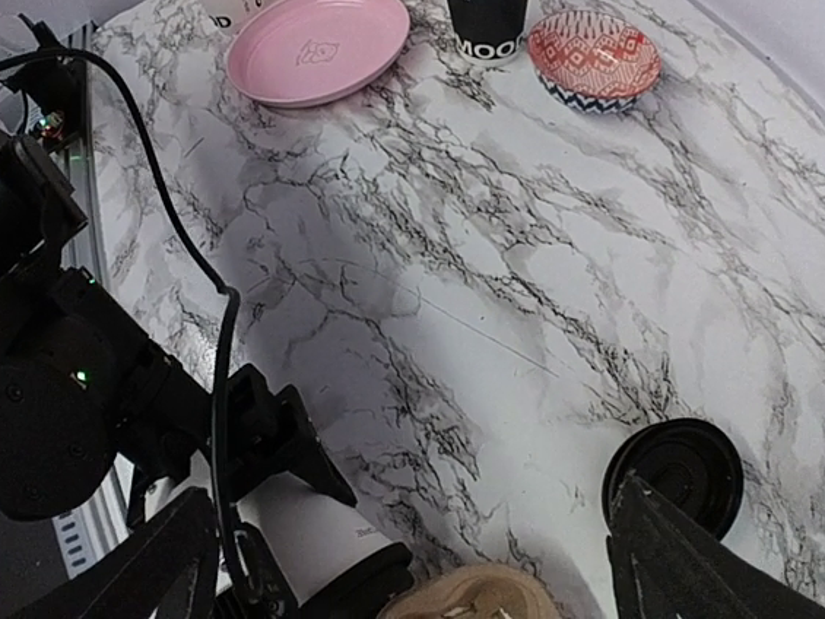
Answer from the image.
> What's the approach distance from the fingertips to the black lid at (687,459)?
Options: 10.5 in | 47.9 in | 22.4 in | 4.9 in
4.9 in
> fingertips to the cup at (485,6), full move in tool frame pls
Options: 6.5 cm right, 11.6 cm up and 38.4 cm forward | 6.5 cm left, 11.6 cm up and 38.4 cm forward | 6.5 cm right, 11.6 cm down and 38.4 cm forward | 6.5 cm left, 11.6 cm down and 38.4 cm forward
6.5 cm right, 11.6 cm up and 38.4 cm forward
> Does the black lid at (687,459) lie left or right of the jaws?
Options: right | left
right
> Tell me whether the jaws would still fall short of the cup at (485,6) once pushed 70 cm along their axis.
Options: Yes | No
No
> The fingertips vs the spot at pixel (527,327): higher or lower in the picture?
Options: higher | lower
lower
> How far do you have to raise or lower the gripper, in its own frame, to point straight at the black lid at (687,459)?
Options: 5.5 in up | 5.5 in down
5.5 in down
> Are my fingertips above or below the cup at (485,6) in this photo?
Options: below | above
below
